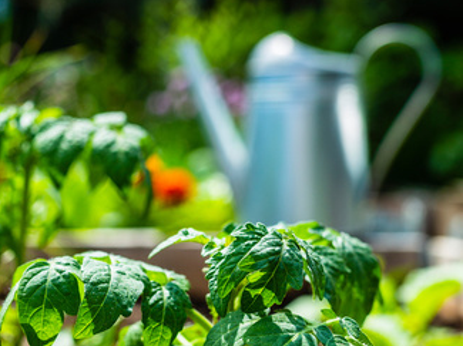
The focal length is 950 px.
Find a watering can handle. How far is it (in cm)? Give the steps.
Location: (415, 97)
Opposite edges: (376, 190), (411, 26)
Apparent size = √((411 - 376)² + (190 - 26)²) = 168 px
Physical size ≈ 19.0 cm
Depth = focal length × physical size / apparent size = 950 × 19.0 / 168 = 107.4 cm
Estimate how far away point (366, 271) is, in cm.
48.8
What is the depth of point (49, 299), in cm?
43.6
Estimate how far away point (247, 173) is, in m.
1.061
